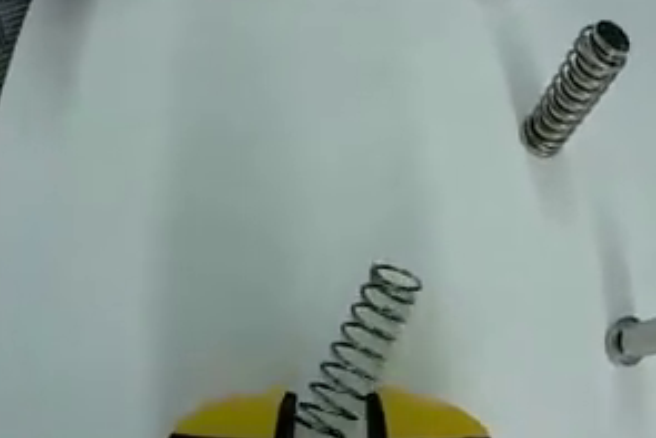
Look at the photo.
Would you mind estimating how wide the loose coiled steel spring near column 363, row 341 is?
0.017 metres

